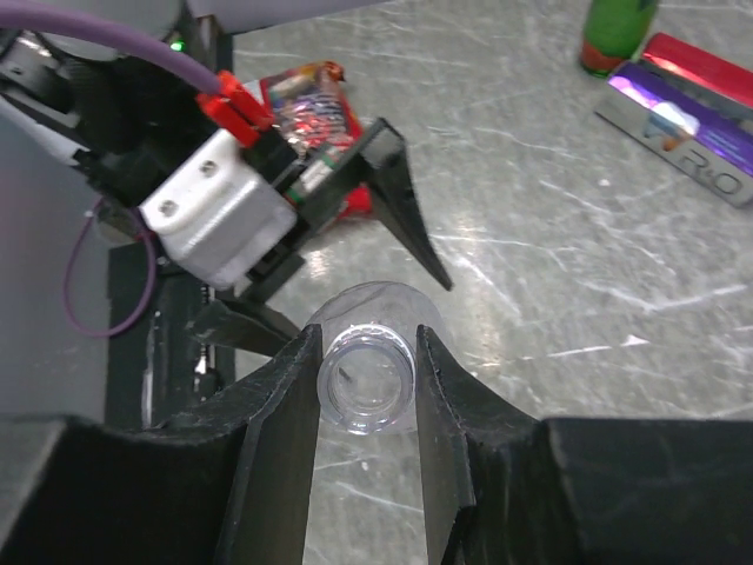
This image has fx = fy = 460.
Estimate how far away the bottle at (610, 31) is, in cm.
50.0
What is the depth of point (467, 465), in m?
0.032
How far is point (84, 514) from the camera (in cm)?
3.0
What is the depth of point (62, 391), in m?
0.526
